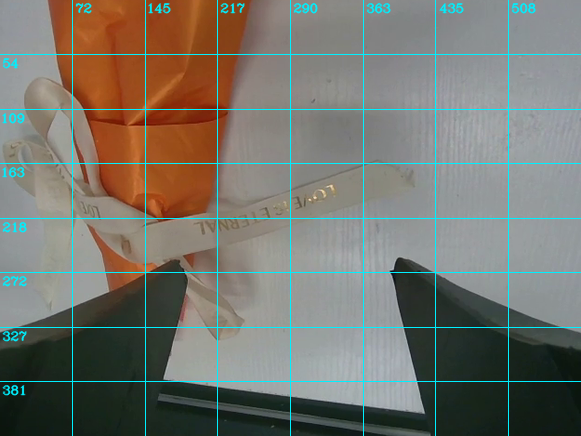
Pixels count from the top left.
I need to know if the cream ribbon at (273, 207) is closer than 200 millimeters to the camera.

No

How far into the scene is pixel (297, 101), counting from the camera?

255 millimeters

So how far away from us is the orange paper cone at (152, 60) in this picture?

212 millimeters

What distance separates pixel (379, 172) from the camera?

256 millimeters

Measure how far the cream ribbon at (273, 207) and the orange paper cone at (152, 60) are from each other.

128 millimeters

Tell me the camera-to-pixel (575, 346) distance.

61 millimeters

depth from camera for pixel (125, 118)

222 millimeters

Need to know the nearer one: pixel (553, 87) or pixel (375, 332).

Pixel (553, 87)

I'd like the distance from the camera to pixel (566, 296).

250 millimeters

